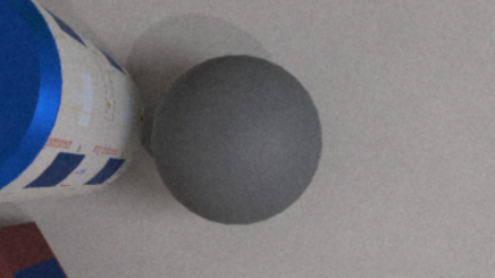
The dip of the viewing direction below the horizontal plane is 86 degrees.
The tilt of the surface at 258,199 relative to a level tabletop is 48 degrees.
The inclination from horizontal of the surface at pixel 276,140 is 25 degrees.
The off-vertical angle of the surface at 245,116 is 79 degrees.
